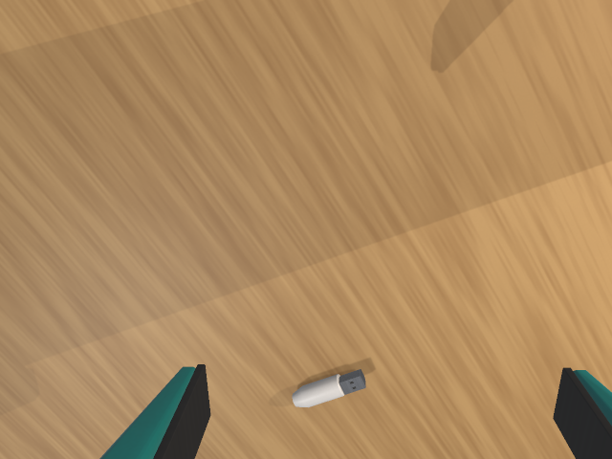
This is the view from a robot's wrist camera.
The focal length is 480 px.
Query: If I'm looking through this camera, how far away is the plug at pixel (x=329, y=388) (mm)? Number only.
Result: 247
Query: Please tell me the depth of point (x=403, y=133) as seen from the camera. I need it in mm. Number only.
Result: 210
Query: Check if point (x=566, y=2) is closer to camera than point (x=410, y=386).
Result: yes
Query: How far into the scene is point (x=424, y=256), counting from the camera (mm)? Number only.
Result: 229
